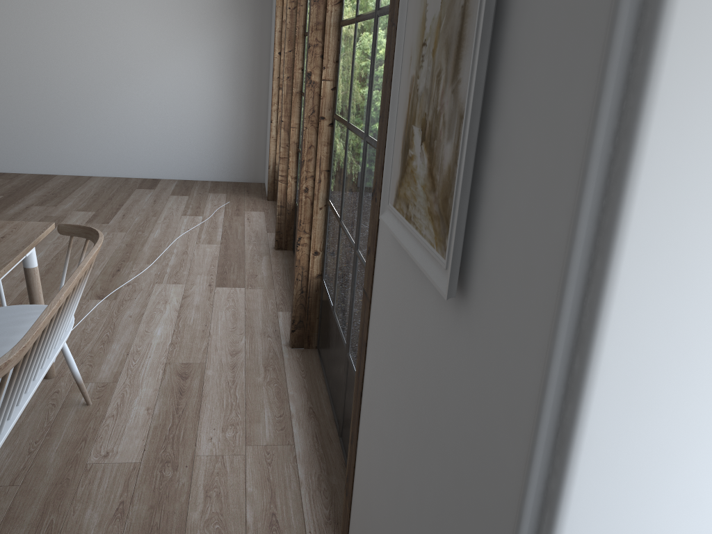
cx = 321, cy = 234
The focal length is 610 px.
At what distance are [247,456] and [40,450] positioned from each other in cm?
81

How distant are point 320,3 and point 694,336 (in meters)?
2.64

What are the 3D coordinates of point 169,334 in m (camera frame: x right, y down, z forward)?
(-0.85, 0.56, 3.45)

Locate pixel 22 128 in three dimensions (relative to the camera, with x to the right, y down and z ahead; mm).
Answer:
(-3467, -1221, 7140)

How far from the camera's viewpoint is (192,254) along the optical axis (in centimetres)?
482

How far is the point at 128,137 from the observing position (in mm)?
7312

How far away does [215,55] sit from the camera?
282 inches

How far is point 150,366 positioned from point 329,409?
95cm

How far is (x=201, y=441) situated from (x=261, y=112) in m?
5.42

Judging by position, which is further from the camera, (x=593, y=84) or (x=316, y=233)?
(x=316, y=233)

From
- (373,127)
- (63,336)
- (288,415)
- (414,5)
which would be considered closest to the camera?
(414,5)

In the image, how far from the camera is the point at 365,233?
222 centimetres

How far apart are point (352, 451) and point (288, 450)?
1.01 metres

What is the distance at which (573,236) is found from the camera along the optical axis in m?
0.55

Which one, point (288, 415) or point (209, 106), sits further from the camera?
point (209, 106)

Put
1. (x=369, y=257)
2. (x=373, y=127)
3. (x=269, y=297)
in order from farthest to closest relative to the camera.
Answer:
1. (x=269, y=297)
2. (x=373, y=127)
3. (x=369, y=257)

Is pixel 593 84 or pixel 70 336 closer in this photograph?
pixel 593 84

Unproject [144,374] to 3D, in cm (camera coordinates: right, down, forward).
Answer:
(-86, 69, 301)

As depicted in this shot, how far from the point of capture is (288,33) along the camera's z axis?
4.61 meters

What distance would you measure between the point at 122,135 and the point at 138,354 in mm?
4692

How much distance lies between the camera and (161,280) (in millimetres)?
4232

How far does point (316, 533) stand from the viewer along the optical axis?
81.7 inches

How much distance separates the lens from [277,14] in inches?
245
